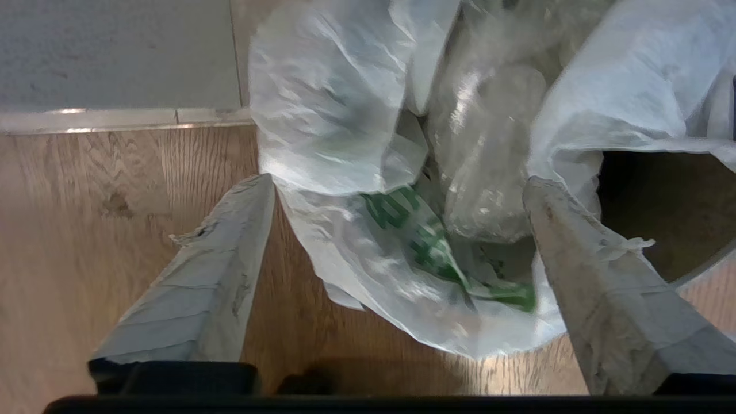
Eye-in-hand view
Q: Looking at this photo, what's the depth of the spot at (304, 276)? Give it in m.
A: 0.545m
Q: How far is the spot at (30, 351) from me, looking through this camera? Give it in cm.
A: 70.4cm
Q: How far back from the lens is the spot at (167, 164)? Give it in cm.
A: 54.7cm
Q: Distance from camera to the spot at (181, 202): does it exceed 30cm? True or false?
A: true
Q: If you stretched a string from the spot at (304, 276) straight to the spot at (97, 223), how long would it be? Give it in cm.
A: 35.9cm
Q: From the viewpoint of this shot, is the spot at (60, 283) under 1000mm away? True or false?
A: true
